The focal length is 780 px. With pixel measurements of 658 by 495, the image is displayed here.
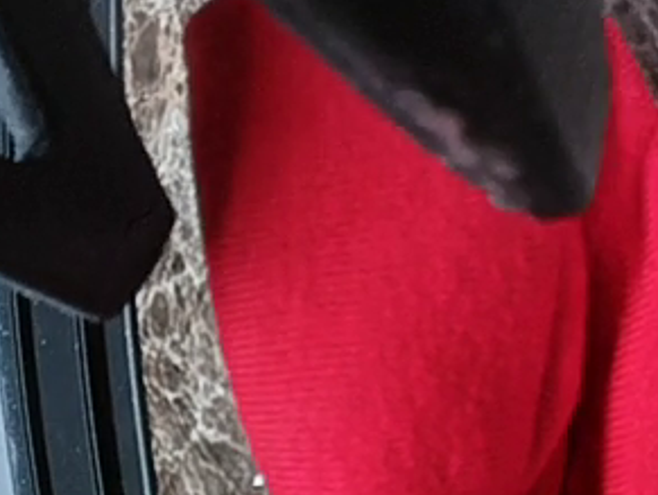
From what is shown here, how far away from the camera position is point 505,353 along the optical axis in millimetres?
66

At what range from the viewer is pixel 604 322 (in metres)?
0.07

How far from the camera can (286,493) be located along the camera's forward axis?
69mm

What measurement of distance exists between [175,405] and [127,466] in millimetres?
21

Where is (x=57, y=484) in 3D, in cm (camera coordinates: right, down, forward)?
(-6.0, 5.1, 15.8)

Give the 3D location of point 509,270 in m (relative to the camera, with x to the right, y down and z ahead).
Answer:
(0.016, 0.002, 0.066)

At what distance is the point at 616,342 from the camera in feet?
0.23

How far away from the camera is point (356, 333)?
0.218 ft

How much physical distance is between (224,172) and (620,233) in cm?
3.9

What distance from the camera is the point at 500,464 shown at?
65 millimetres

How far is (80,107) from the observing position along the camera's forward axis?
0.07 metres

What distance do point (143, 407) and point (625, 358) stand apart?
9.2 centimetres

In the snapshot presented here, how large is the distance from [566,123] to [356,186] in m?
0.03

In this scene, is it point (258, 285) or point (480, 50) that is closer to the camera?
point (480, 50)

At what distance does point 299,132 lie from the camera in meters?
0.07

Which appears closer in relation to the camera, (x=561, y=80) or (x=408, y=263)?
(x=561, y=80)

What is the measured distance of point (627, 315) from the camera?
0.07 meters

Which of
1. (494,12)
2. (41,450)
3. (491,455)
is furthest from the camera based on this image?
(41,450)

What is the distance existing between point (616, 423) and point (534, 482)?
10 mm

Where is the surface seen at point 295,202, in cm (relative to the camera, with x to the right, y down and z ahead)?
(-0.3, -0.4, 7.0)

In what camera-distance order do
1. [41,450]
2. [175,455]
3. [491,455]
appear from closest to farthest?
[491,455] → [175,455] → [41,450]

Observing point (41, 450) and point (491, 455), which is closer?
point (491, 455)

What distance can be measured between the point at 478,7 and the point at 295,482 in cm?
4.9
